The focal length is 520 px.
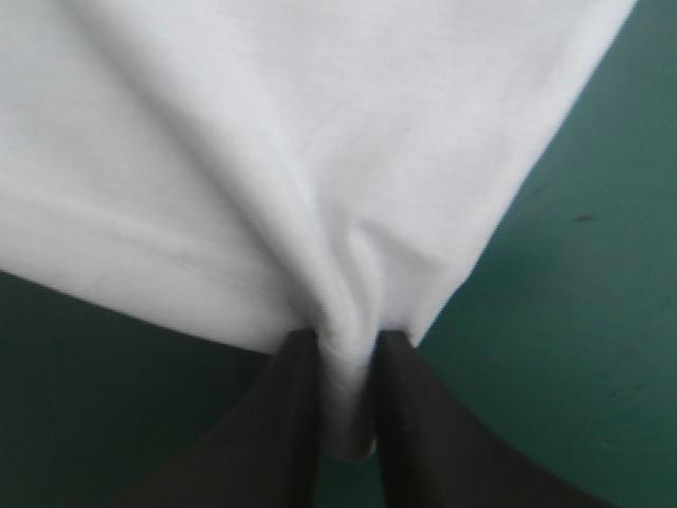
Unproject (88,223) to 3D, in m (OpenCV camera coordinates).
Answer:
(-0.053, -0.001, 0.112)

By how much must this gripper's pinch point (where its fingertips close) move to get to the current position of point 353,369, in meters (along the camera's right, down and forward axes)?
(0.002, -0.002, -0.011)

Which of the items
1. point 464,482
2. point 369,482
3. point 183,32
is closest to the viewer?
point 464,482

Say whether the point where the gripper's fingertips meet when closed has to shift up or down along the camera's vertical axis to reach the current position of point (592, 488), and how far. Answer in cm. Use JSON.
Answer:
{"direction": "down", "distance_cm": 3.5}

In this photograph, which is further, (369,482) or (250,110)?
(369,482)

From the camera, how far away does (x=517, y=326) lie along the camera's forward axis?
4.83 inches

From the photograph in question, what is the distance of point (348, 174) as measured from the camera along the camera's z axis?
0.351 ft

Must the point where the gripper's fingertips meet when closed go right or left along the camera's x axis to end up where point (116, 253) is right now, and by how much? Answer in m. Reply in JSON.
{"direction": "left", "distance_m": 0.048}

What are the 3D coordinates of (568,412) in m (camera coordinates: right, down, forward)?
(0.057, 0.045, 0.129)

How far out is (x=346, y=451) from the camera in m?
0.121

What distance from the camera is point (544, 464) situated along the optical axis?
13.3cm

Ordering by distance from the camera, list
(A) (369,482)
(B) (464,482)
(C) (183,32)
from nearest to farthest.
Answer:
(B) (464,482)
(C) (183,32)
(A) (369,482)

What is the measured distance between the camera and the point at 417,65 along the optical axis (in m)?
0.103

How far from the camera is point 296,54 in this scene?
0.103 m

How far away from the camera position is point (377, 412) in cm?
11.2

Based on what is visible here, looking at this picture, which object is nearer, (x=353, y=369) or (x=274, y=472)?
(x=274, y=472)

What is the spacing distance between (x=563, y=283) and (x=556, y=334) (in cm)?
1.3

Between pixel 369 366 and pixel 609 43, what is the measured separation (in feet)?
0.269

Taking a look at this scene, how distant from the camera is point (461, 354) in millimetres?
125

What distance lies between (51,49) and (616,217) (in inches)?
4.77

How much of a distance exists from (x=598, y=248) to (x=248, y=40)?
0.087 metres

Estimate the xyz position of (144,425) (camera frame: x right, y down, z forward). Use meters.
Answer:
(-0.047, 0.048, 0.128)

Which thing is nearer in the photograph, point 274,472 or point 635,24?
point 274,472

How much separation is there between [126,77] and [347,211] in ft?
0.163

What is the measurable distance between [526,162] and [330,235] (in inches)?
1.72

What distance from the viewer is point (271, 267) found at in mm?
111

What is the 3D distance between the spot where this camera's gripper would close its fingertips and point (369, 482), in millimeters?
35
